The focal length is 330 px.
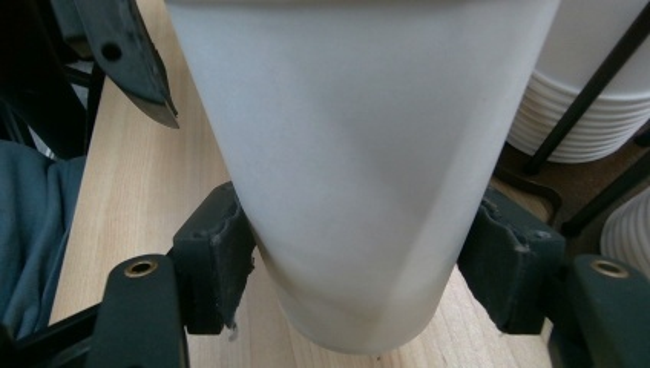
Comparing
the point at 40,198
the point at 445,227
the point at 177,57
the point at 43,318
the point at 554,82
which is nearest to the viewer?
the point at 445,227

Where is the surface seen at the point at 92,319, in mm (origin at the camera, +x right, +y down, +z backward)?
(-45, 27, -65)

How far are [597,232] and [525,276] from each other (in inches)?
5.06

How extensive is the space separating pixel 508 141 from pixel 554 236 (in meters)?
0.142

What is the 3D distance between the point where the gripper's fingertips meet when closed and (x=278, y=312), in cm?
9.2

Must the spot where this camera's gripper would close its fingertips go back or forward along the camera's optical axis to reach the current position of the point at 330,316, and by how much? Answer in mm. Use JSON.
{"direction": "back", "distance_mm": 27}

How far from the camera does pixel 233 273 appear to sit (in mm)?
79

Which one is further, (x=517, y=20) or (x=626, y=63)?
(x=626, y=63)

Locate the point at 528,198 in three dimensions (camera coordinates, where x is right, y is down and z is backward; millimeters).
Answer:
(116, 8, -188)

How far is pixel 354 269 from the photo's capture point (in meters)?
0.071

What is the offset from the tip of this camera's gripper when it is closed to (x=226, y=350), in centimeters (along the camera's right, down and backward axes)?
(-5.9, 7.6, -5.7)

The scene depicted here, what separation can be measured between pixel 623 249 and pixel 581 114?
61 millimetres

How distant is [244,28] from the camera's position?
0.137ft

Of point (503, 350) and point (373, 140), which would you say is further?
point (503, 350)

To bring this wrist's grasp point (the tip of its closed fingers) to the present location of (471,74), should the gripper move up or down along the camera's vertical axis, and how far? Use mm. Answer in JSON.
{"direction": "up", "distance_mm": 23}

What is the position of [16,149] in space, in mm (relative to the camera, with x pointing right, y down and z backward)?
(-257, -30, -277)

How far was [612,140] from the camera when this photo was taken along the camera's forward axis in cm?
16.5

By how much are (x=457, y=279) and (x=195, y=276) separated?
0.142 m

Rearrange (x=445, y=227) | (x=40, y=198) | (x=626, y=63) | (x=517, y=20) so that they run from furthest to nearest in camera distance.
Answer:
(x=40, y=198)
(x=626, y=63)
(x=445, y=227)
(x=517, y=20)

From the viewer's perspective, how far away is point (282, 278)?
8.4 centimetres

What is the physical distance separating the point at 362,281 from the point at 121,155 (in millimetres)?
243

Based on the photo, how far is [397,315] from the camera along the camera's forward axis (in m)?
0.084

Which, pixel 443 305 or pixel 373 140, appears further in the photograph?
pixel 443 305

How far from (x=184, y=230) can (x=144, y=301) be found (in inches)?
0.71

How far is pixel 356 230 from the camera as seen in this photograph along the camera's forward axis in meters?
0.063

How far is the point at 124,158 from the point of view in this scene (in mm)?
248

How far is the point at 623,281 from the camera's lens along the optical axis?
60mm
